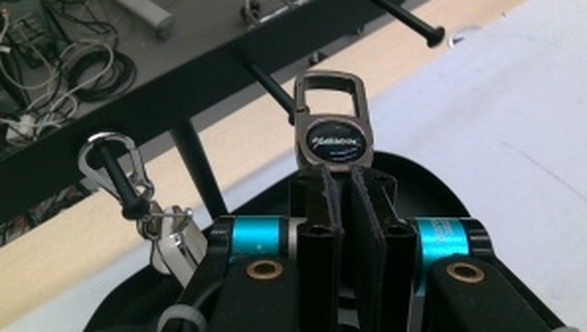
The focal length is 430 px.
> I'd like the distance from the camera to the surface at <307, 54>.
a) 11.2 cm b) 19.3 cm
b) 19.3 cm
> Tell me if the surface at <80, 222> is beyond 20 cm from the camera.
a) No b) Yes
b) Yes
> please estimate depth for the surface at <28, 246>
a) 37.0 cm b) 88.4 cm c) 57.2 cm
a) 37.0 cm
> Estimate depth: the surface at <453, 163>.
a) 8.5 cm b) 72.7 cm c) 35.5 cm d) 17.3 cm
c) 35.5 cm
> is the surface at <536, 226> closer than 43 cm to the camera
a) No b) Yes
b) Yes
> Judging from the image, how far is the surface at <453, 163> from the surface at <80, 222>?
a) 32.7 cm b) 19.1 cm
a) 32.7 cm
